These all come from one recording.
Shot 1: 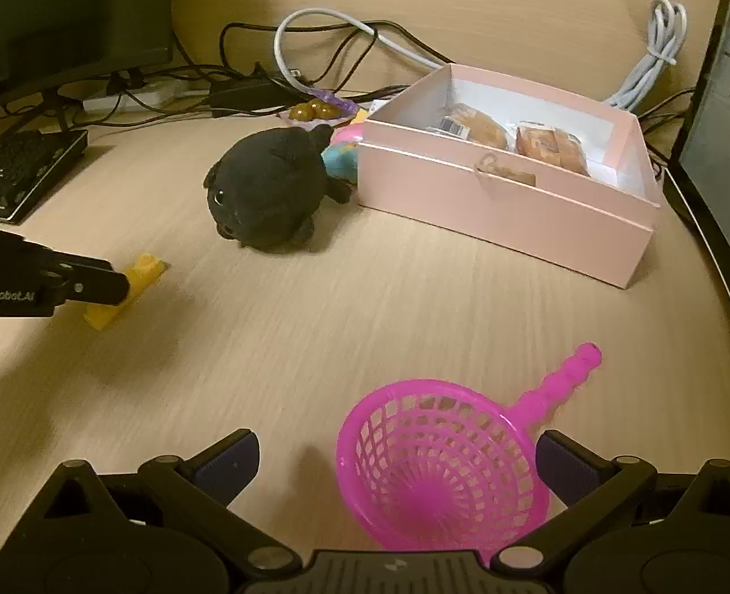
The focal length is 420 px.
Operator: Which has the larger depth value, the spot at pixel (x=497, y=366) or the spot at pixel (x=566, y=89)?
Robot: spot at pixel (x=566, y=89)
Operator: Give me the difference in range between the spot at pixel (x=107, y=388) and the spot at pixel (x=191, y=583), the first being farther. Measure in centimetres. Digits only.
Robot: 13.9
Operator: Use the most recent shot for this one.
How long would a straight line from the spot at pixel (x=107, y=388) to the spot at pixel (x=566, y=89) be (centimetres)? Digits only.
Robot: 50.8
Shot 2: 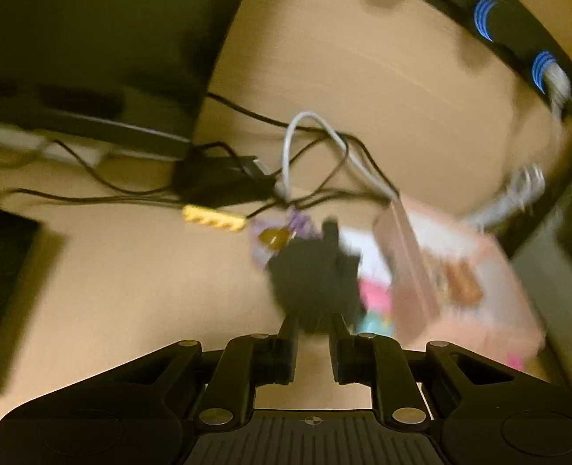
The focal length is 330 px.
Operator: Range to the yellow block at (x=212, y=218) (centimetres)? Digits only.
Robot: 32.6
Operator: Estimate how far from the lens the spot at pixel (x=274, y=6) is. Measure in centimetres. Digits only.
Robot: 29.5
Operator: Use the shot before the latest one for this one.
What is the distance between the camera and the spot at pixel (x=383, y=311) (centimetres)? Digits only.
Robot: 22.0
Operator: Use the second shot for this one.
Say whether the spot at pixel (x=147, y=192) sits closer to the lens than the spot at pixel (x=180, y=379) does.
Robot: nope
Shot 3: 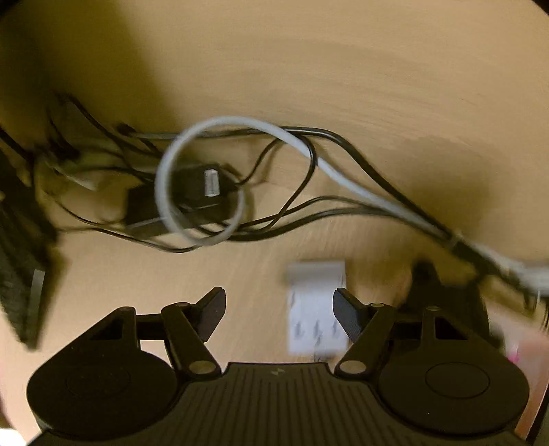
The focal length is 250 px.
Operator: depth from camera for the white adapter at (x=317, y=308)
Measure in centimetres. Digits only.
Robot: 19.9
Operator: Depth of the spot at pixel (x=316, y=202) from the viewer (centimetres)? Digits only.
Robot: 23.8
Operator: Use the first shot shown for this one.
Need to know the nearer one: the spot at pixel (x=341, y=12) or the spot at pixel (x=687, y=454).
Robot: spot at pixel (x=687, y=454)
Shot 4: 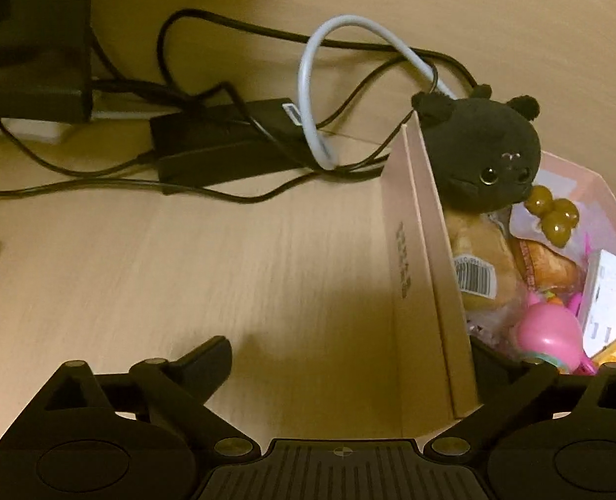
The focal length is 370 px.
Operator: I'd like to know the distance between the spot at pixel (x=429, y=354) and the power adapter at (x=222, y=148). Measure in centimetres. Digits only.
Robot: 18.2
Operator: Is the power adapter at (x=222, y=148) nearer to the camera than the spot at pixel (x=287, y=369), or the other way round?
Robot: spot at pixel (x=287, y=369)
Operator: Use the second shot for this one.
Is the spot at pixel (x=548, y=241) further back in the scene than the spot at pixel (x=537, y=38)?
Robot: yep
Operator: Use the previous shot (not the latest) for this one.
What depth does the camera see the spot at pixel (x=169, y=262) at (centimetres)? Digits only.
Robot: 24.3
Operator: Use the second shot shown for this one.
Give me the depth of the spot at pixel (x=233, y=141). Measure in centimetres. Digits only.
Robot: 39.5
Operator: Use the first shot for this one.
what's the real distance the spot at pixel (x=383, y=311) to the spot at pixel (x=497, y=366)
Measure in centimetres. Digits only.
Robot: 6.6
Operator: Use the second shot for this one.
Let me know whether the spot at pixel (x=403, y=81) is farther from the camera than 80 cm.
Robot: nope
